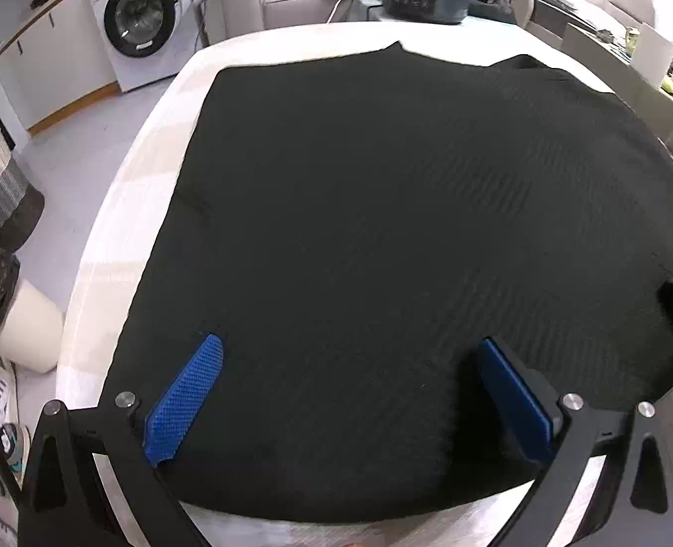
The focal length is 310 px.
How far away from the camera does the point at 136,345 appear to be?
12.4 centimetres

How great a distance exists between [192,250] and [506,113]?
0.812ft

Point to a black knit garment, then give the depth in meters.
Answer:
(407, 232), 0.152 meters

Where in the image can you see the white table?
(124, 212)

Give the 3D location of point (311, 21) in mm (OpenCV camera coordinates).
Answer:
(-127, -1141, 1052)

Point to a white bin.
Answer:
[25,322]

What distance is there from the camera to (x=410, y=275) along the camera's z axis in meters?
0.139

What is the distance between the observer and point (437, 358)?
0.119 meters

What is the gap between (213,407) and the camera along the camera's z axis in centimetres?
11.3

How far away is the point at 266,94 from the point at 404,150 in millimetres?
135

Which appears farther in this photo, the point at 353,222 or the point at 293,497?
the point at 353,222

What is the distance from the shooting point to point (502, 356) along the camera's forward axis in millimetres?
97

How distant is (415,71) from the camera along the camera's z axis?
235 mm

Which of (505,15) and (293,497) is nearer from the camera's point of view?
(293,497)

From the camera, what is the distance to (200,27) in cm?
114.4

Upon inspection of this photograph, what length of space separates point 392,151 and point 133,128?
159.4 centimetres

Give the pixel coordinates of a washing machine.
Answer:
(139, 19)

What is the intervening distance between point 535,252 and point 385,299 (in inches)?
3.34

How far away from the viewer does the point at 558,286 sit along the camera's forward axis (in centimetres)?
12.6

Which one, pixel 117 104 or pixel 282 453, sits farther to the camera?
pixel 117 104

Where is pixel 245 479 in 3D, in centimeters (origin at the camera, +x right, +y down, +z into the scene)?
(-3.6, 8.1, 9.7)
